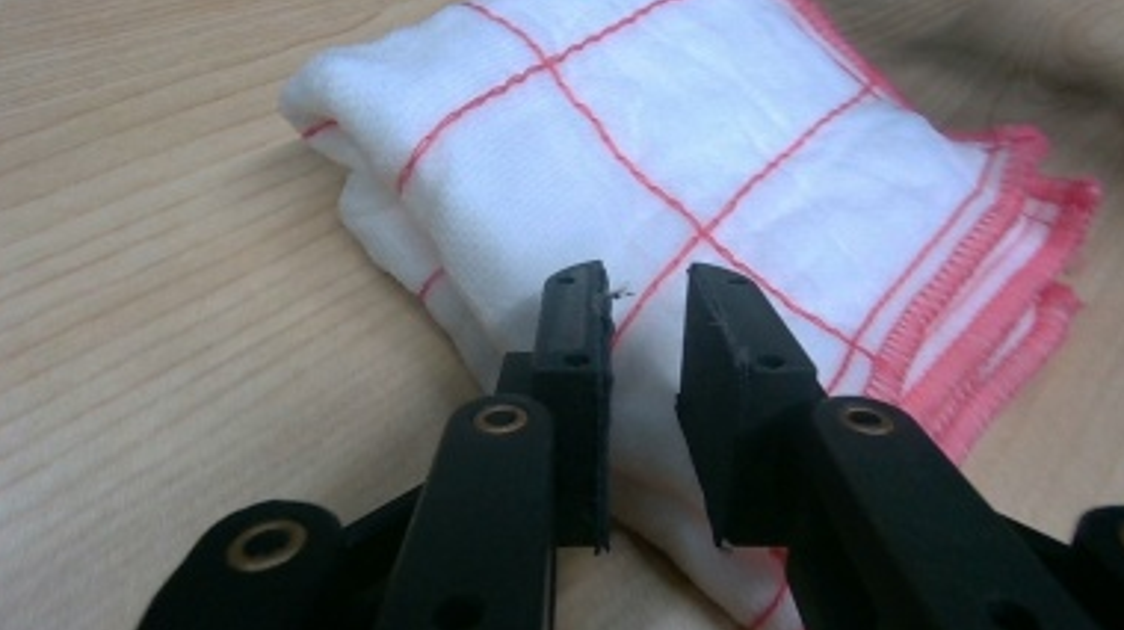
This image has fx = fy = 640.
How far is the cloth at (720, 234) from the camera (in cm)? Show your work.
Real size ≈ 14.1 cm
Edge pixels: (455, 7), (969, 448)
Apparent size = √((969 − 455)² + (448 − 7)²) = 677 px
Depth = focal length × real size / apparent size = 640 × 14.1 / 677 = 13.3 cm
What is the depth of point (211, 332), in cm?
11.5
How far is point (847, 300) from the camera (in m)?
0.116
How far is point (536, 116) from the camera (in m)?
0.124
